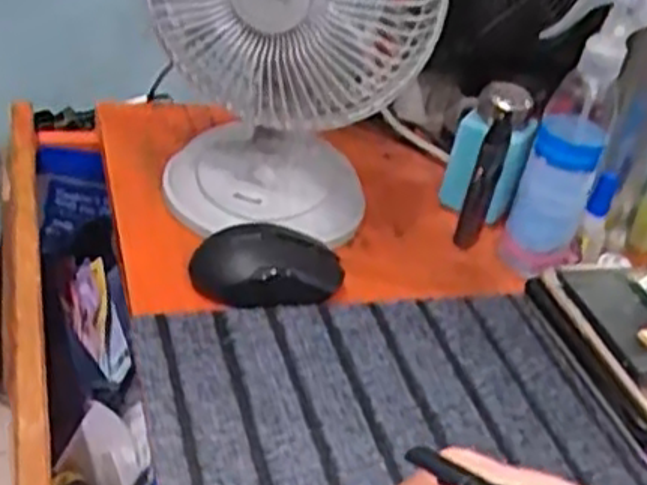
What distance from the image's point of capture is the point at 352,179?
698 millimetres

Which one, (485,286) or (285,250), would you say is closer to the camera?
(285,250)

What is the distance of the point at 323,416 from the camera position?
1.737ft

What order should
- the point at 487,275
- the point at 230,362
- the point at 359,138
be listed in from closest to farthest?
the point at 230,362 < the point at 487,275 < the point at 359,138

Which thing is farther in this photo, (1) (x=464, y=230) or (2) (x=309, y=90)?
(1) (x=464, y=230)

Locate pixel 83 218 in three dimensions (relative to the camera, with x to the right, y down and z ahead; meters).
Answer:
(-0.220, -0.022, 0.827)

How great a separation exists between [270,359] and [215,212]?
0.150 meters

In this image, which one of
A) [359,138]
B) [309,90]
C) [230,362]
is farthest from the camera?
[359,138]

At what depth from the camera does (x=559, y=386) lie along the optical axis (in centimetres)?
58.2

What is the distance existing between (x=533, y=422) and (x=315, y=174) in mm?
242

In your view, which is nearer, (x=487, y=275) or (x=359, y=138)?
(x=487, y=275)

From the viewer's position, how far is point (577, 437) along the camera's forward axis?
0.552 meters

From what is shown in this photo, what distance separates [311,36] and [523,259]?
9.75 inches

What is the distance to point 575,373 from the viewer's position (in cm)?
58.9

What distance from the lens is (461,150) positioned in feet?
2.328

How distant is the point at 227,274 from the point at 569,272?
24.0 centimetres

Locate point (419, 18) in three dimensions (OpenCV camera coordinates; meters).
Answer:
(0.062, -0.143, 0.574)

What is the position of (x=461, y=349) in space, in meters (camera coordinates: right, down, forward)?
(0.090, 0.069, 0.598)

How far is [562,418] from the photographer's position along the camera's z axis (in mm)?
562

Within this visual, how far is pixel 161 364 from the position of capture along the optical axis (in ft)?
1.799

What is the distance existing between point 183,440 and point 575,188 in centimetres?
33.1

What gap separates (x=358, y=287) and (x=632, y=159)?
0.238 m

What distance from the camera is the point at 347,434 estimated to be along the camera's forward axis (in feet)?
1.709
